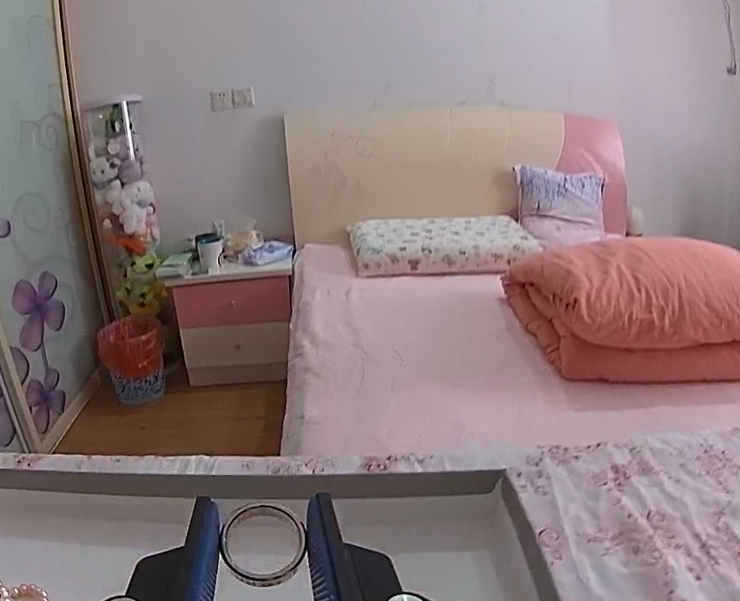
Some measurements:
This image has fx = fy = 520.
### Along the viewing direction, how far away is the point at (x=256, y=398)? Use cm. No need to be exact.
184 centimeters

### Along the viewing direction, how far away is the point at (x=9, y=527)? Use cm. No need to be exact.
23 centimeters

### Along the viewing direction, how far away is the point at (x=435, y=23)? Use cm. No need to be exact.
196 centimeters

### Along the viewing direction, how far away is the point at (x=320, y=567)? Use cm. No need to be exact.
9 centimeters

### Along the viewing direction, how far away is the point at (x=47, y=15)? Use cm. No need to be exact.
161 centimeters

